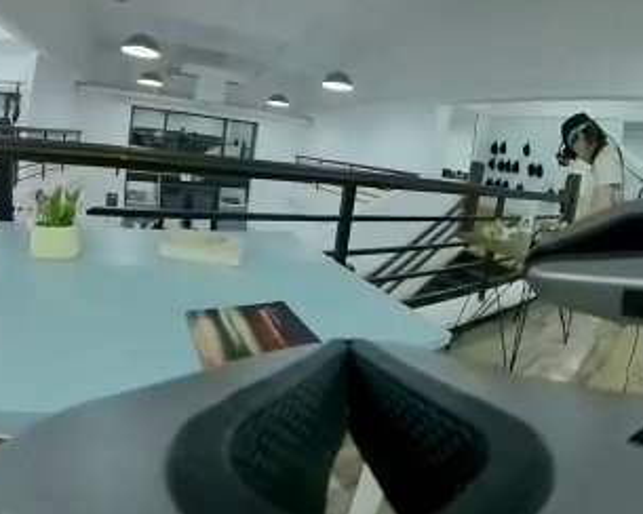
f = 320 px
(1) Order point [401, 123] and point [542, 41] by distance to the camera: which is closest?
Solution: Point [542, 41]
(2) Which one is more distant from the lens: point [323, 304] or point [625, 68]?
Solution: Point [625, 68]
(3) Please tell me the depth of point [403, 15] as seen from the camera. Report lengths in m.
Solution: 3.56 m
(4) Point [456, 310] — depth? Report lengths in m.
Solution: 2.16 m
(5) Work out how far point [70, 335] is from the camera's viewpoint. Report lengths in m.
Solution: 0.42 m
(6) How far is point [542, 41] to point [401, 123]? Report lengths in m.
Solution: 2.84 m
